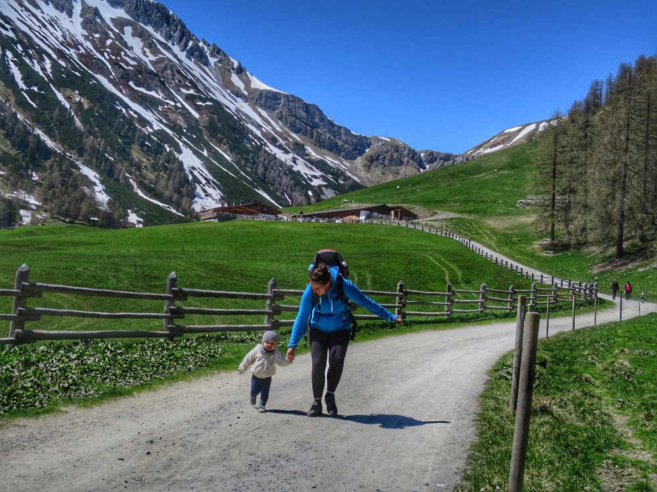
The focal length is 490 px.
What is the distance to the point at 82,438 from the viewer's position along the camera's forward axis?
611 cm

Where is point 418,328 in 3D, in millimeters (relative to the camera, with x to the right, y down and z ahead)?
(3750, 3448, 20641)

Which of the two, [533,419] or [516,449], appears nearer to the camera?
[516,449]

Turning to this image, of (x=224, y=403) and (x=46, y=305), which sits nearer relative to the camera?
(x=224, y=403)

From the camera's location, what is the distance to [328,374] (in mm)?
7457

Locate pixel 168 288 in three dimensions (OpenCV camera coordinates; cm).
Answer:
(-440, 118, 1356)

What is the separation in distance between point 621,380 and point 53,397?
1042 centimetres

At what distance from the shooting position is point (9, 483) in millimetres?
4738

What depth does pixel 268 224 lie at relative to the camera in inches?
2975

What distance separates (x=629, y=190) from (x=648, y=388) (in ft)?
144

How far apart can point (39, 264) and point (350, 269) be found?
2290cm

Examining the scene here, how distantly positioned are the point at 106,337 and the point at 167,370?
2.92 m

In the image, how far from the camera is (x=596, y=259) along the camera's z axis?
54.0 meters

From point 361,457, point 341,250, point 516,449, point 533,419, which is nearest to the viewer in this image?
point 516,449

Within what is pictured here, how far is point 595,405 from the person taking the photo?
27.3 feet

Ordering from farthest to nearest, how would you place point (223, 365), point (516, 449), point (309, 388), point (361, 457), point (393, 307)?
1. point (393, 307)
2. point (223, 365)
3. point (309, 388)
4. point (361, 457)
5. point (516, 449)

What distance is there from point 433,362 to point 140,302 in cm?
1916

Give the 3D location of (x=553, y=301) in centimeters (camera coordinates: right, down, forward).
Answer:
(1560, 385, 3422)

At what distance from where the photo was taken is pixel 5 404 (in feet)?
23.2

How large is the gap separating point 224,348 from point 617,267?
4654cm

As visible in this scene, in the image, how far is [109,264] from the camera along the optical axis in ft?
115

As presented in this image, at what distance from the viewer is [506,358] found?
13109 mm

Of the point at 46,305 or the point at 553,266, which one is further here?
the point at 553,266
